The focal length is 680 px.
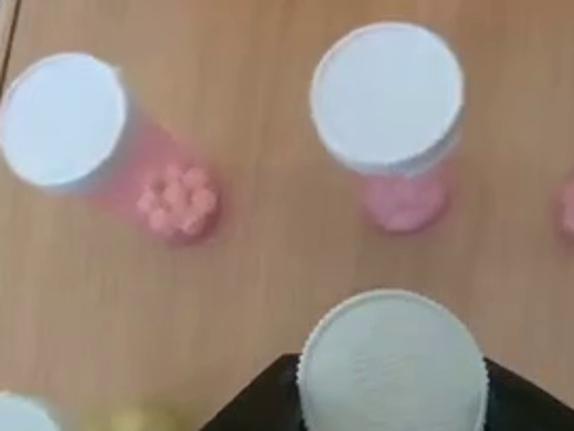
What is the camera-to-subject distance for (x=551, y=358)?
0.155 metres

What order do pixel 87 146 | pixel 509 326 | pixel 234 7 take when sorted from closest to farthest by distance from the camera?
pixel 87 146 < pixel 509 326 < pixel 234 7

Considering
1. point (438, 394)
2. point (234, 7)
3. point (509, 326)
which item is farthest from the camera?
point (234, 7)

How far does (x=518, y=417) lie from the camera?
7.9 centimetres

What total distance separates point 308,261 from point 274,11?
0.239 ft

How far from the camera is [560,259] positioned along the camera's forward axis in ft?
0.527

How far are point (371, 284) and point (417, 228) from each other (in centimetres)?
1.8

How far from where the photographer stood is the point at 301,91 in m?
0.189

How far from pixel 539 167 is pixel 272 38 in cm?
8.1

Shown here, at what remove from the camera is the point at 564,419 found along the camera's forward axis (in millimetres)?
78

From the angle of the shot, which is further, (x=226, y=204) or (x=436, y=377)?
(x=226, y=204)

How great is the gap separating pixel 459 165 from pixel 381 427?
10.2 cm

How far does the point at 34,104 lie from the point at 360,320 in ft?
0.253

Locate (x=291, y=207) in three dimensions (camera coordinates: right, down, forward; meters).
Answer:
(0.001, -0.002, 0.181)

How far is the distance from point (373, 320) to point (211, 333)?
0.093 metres

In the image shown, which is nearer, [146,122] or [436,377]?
[436,377]

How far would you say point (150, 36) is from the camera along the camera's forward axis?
0.672 feet

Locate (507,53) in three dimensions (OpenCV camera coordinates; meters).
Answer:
(0.057, -0.042, 0.177)

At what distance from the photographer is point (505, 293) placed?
0.531ft

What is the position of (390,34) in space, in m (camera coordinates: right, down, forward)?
(0.018, -0.031, 0.118)

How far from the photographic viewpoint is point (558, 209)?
0.164 metres

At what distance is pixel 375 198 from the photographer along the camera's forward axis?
0.166m

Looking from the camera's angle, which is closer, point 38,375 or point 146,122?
point 146,122
